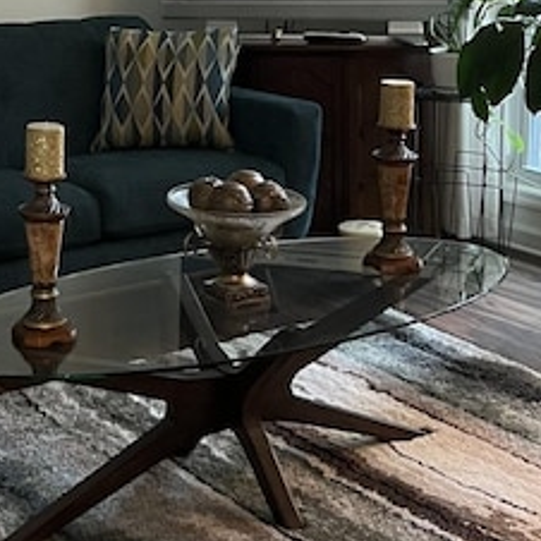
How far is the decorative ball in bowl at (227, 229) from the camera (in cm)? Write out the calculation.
Edges: (167, 202), (304, 202)
Physical size ≈ 30.0 cm
Apparent size = 304 − 167 = 137 px
Focal length ≈ 1490 px
Distance from the camera = focal length × physical size ÷ apparent size = 1490 × 30.0 ÷ 137 = 326.3 cm
